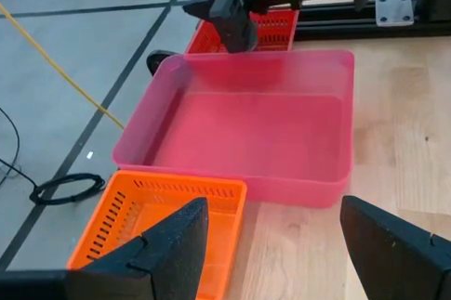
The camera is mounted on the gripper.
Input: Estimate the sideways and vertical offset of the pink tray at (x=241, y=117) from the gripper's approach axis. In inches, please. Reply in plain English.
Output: Move the gripper 0.7 inches to the left and 1.6 inches down.
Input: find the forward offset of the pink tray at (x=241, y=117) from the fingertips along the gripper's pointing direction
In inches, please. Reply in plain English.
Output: Approx. 12.4 inches.
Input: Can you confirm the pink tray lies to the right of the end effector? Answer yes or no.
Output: no
